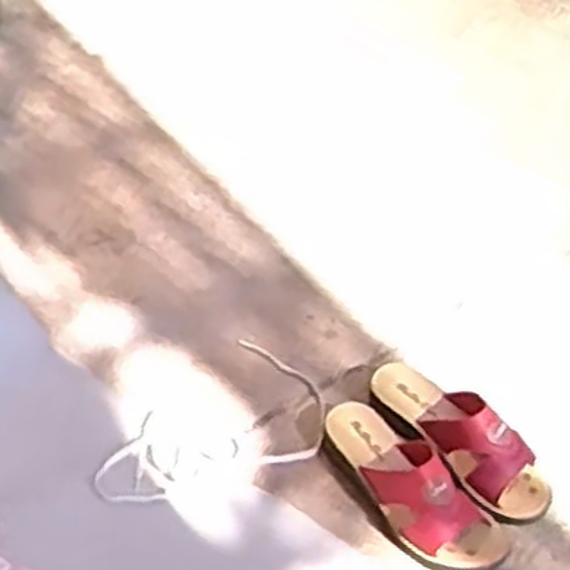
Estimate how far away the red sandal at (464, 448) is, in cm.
103.6
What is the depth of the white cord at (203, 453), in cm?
108.8
